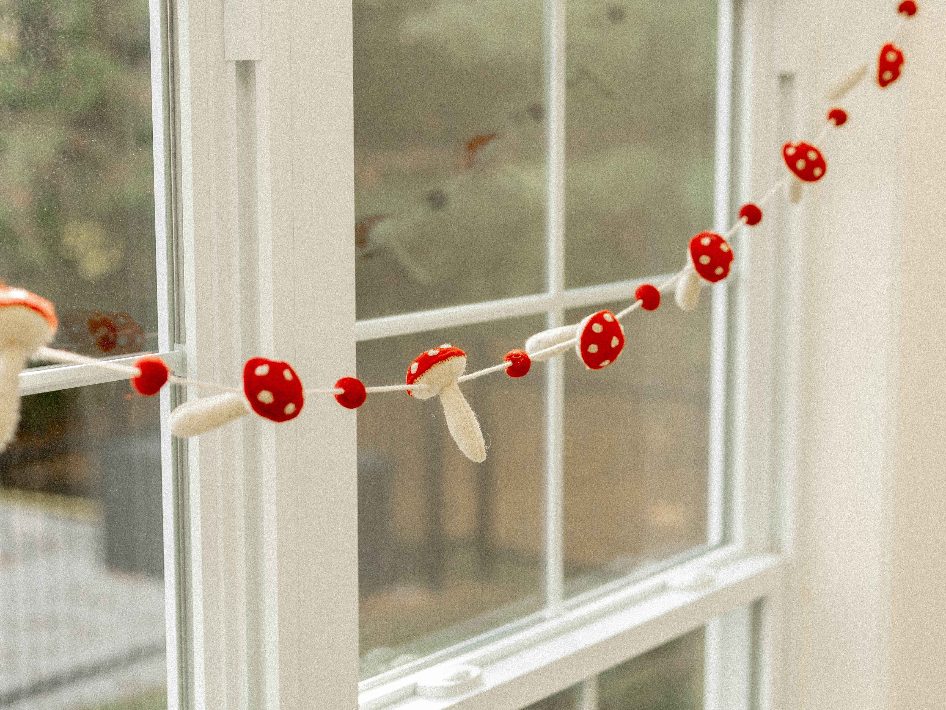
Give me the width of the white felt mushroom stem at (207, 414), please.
1.5 cm.
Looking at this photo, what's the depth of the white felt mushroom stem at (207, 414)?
76.5 cm.
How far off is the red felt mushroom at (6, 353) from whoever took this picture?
68.9 cm.
